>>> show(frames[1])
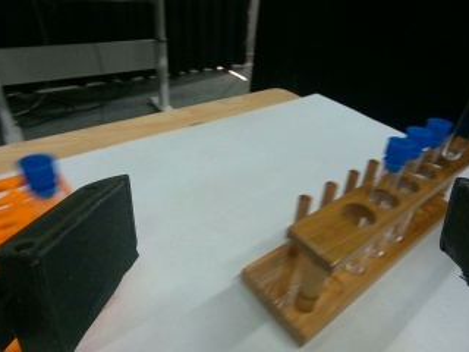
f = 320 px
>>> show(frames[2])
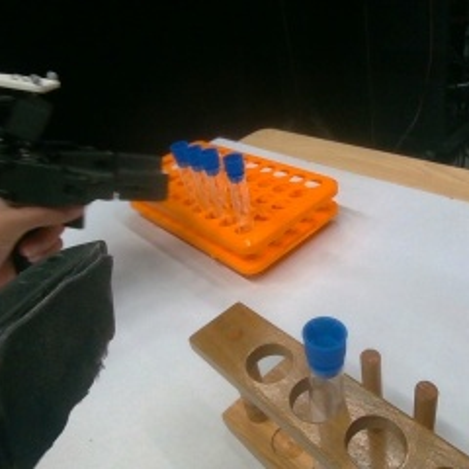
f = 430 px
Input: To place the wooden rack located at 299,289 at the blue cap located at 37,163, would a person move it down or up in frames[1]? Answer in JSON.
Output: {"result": "up"}
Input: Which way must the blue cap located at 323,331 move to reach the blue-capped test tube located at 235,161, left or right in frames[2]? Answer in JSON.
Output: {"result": "left"}
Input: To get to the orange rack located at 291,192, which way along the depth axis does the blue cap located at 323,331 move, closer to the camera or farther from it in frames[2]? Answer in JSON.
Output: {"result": "farther"}
